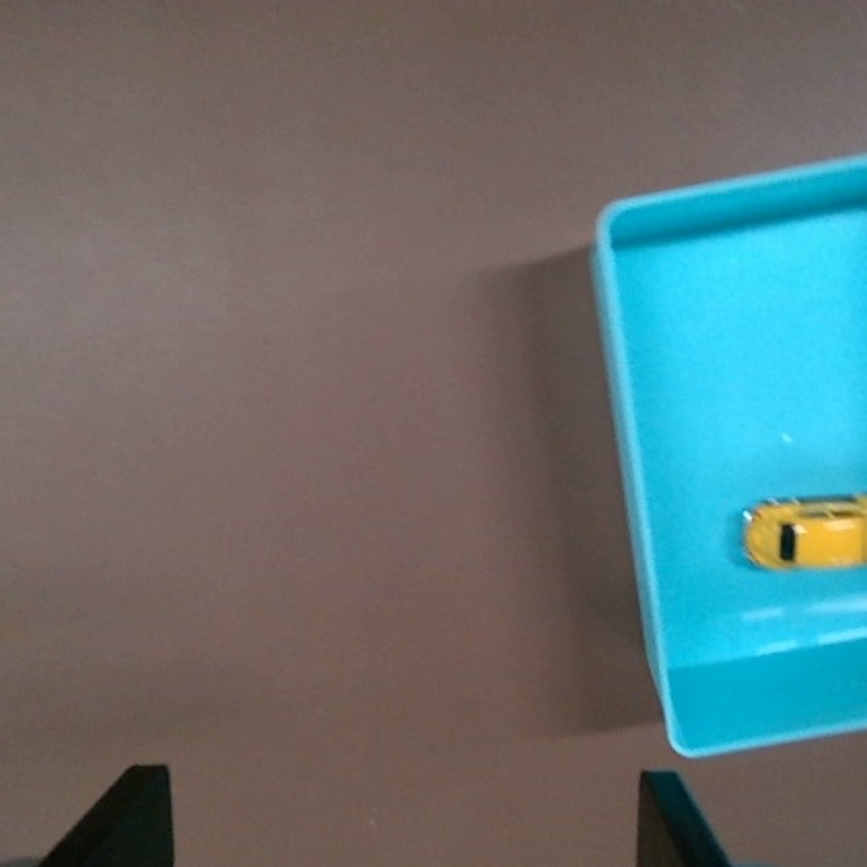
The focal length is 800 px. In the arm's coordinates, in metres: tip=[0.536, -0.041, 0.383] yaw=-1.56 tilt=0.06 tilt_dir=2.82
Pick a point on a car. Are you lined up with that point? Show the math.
Car: pixel (843, 530)
Going straight down, the gripper lands at: (457, 484)
Error right in the image ≈ 0.253 m
Error up in the image ≈ -0.028 m
Image right, in the arm's axes = (cos(yaw), sin(yaw)) = (cos(-1.56), sin(-1.56)) = (0.011, -1.000)
Image up, in the arm's axes = (-sin(yaw), cos(yaw)) = (1.000, 0.011)
Move = error right × image right + error up × image up = 0.253 × (0.011, -1.000) + (-0.028) × (1.000, 0.011) = (-0.025, -0.253) m
New position = tip + move = (0.536, -0.041) + (-0.025, -0.253) = (0.511, -0.294) m
Distance to move = √((-0.025)² + (-0.253)²) = 0.254 m
Lined up (within 0.02 m)? 0.254 ≥ 0.02, so no
